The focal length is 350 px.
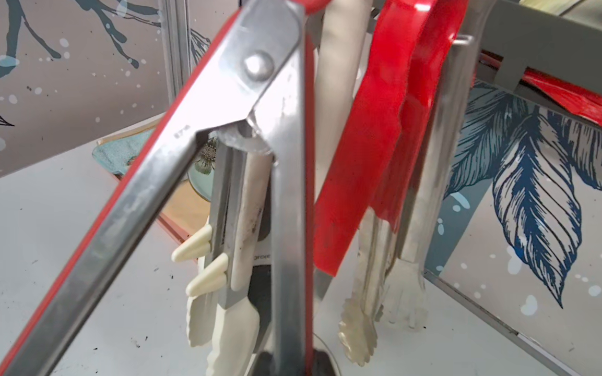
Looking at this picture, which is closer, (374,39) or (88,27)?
(374,39)

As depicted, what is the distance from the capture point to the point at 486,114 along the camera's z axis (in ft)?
1.464

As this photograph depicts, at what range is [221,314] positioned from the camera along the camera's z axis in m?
0.197

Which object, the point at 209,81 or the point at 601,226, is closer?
the point at 209,81

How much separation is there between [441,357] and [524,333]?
0.479ft

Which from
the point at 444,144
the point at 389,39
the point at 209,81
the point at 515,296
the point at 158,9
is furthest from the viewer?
the point at 158,9

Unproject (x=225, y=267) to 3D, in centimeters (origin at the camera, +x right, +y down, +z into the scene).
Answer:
(-3.8, 3.7, 17.7)

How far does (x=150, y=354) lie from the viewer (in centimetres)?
39.9

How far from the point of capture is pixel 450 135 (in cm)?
16.4

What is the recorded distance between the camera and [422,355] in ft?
1.479

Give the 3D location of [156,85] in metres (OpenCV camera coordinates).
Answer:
(-0.317, -0.211, 0.751)

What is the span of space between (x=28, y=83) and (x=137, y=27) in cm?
21.0

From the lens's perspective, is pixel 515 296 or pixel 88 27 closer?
pixel 515 296

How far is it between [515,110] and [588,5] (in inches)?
8.60

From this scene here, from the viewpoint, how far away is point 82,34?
1.937 ft

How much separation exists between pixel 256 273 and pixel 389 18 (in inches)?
6.00

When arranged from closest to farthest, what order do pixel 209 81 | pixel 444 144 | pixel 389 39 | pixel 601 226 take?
pixel 209 81
pixel 389 39
pixel 444 144
pixel 601 226

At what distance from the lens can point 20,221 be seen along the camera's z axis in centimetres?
49.1

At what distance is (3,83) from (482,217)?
75.4cm

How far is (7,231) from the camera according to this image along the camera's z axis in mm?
477

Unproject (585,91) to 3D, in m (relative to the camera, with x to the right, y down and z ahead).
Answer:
(0.184, -0.059, 0.232)

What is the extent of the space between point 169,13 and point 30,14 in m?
0.234

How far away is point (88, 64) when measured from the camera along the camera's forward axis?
620 millimetres
